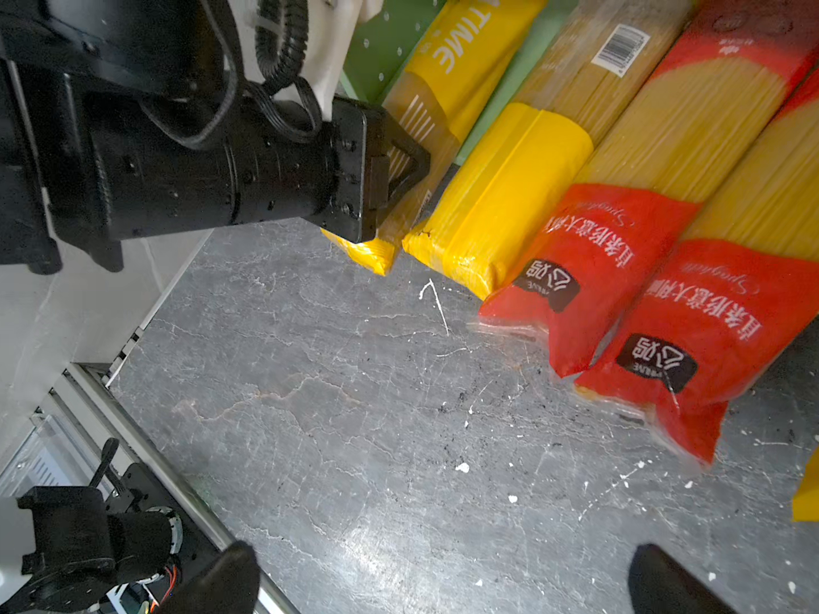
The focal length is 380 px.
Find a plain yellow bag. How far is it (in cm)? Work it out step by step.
Pixel: (535, 148)
Edge pixels: (514, 100), (589, 156)
Span in pixels = √((589 − 514)² + (156 − 100)²) = 94 px
Actual span ≈ 6.7 cm
Depth = focal length × actual span / span in pixels = 380 × 6.7 / 94 = 27.1 cm
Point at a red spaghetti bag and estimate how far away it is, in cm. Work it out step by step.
Pixel: (751, 46)
Edge pixels: (616, 124), (710, 194)
Span in pixels = √((710 − 616)² + (194 − 124)²) = 117 px
Actual span ≈ 7.5 cm
Depth = focal length × actual span / span in pixels = 380 × 7.5 / 117 = 24.4 cm
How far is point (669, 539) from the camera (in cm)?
30.4
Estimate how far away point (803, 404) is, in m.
0.306
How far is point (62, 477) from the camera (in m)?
0.490
